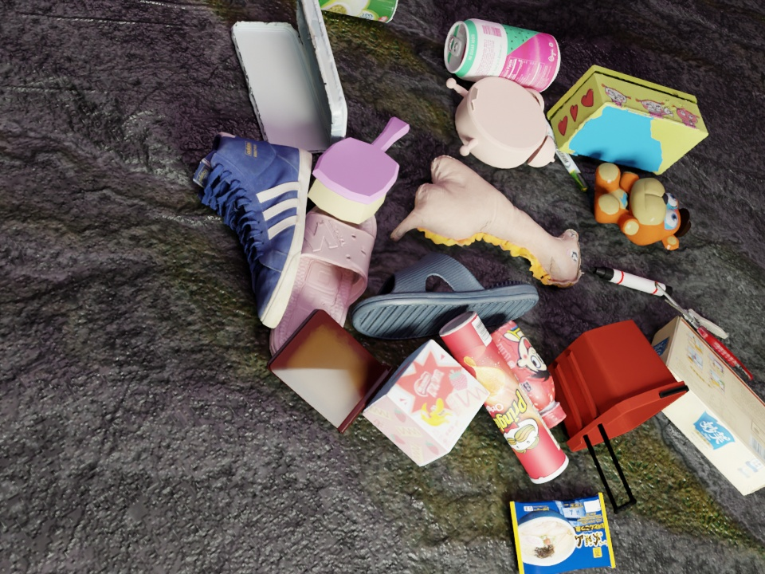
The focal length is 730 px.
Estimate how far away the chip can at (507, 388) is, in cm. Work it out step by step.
Edge pixels: (454, 318), (555, 477)
Real size parallel to the image plane ≈ 22.2 cm
Size in pixels = sqrt((555 - 454)^2 + (477 - 318)^2) = 188 px
Depth = focal length * real size / size in pixels = 730 * 22.2 / 188 = 86.2 cm
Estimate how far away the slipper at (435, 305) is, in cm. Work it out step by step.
Edge pixels: (350, 317), (538, 293)
Real size parallel to the image plane ≈ 23.2 cm
Size in pixels = sqrt((538 - 350)^2 + (317 - 293)^2) = 190 px
Depth = focal length * real size / size in pixels = 730 * 23.2 / 190 = 89.1 cm
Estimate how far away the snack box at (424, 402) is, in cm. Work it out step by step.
Edge pixels: (463, 367), (394, 444)
Real size parallel to the image plane ≈ 11.7 cm
Size in pixels = sqrt((463 - 394)^2 + (444 - 367)^2) = 103 px
Depth = focal length * real size / size in pixels = 730 * 11.7 / 103 = 82.9 cm
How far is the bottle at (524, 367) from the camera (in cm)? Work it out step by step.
Edge pixels: (502, 325), (562, 421)
Real size parallel to the image plane ≈ 14.1 cm
Size in pixels = sqrt((562 - 502)^2 + (421 - 325)^2) = 113 px
Depth = focal length * real size / size in pixels = 730 * 14.1 / 113 = 91.1 cm
